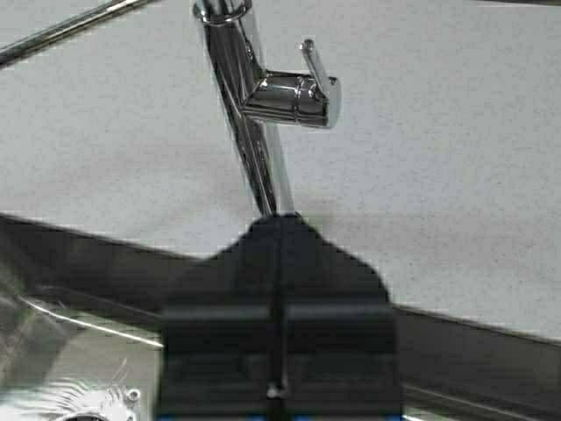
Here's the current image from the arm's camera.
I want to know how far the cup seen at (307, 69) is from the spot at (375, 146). Not in view
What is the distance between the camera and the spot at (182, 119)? Approximately 64.8 cm
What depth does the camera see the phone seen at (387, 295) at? Not in frame
